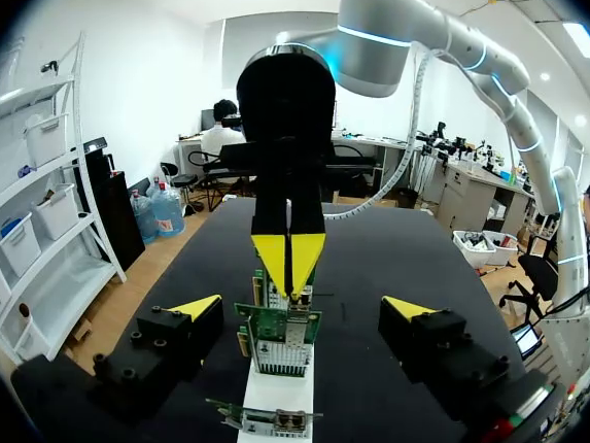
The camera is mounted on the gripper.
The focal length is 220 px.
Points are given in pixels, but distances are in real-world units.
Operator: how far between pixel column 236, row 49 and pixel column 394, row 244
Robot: 3.27 metres
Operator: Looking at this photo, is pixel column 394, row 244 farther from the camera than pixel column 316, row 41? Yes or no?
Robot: yes
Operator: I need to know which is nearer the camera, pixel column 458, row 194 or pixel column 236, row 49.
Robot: pixel column 458, row 194
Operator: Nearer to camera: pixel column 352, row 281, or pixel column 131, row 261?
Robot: pixel column 352, row 281
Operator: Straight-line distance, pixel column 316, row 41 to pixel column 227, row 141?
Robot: 1.84 metres
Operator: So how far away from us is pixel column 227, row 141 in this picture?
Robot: 1.86 metres
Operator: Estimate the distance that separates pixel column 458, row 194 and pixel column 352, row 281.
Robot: 1.79 metres
